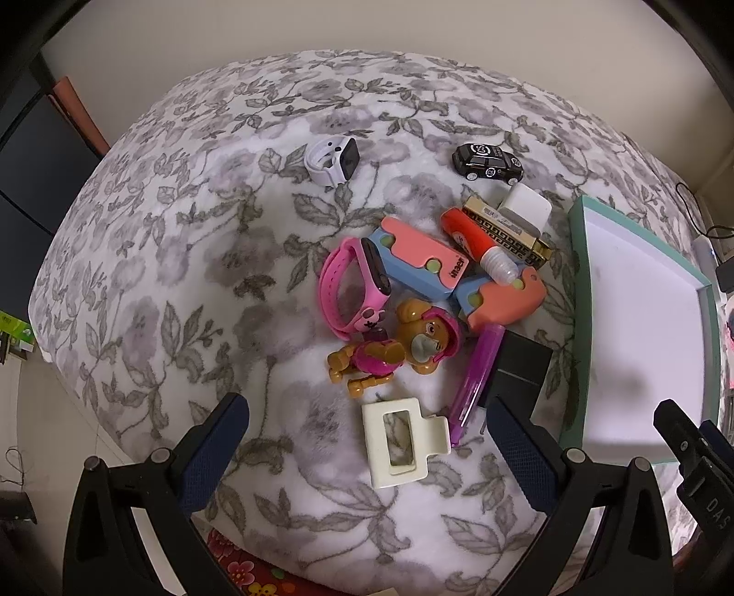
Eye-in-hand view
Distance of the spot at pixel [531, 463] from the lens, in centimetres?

6.7 cm

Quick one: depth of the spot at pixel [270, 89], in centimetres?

31.7 cm

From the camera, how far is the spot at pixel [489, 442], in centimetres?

16.4 cm

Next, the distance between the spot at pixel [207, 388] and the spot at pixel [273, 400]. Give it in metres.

0.058 m

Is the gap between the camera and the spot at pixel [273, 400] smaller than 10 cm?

no

